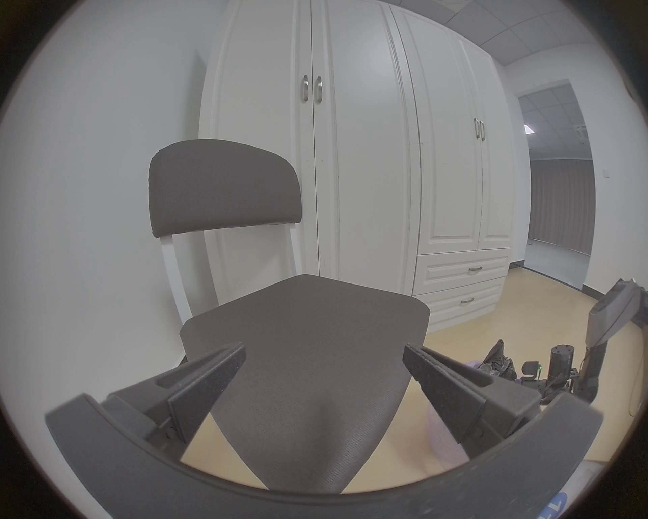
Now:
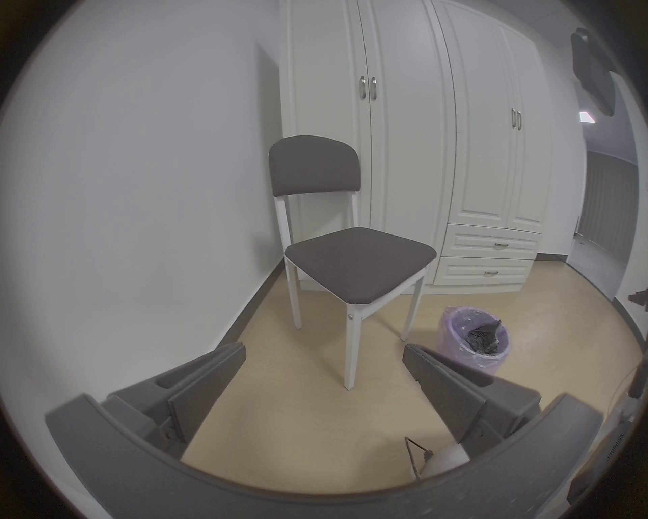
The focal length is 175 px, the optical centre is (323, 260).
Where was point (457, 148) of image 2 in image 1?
[422, 163]
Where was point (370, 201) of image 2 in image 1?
[316, 235]
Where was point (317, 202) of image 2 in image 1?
[243, 242]
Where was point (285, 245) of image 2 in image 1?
[183, 319]
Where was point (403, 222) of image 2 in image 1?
[362, 260]
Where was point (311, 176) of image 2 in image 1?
[218, 201]
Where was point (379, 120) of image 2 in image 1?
[325, 128]
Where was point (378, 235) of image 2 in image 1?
[333, 287]
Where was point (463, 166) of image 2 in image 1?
[430, 184]
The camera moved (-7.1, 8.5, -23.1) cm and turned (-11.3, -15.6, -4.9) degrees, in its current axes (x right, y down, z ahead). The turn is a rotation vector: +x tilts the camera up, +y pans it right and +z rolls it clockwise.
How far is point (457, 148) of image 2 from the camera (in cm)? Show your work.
Match in image 1: (422, 163)
Lens distortion: too large to triangulate
Estimated depth ≈ 58.8 cm
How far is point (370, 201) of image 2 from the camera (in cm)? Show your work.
Match in image 1: (316, 235)
Lens distortion: small
Corrected for the turn = (316, 235) rotated by (11.3, 15.6, 4.9) degrees = (369, 198)
Disparity in y = 198 − 201 = -3 px, too small to triangulate
Estimated depth ≈ 77.8 cm
